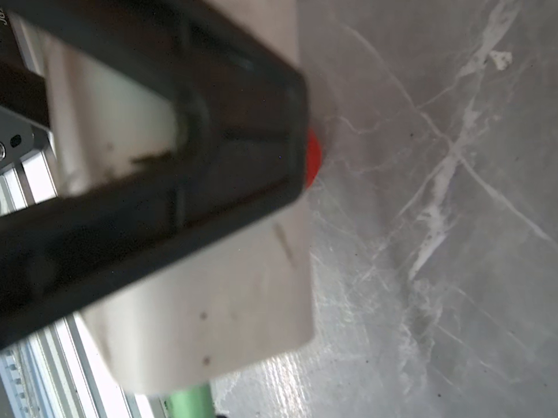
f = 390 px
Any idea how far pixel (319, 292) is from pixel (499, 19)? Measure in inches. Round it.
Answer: I'd say 5 in.
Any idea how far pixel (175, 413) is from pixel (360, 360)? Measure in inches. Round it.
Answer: I'd say 5 in.
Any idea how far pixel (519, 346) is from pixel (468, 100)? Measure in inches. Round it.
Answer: I'd say 4 in.
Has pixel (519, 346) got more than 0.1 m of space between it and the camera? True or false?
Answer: true
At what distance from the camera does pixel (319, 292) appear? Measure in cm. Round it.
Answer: Its depth is about 19 cm.
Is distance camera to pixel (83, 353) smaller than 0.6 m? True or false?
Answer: true
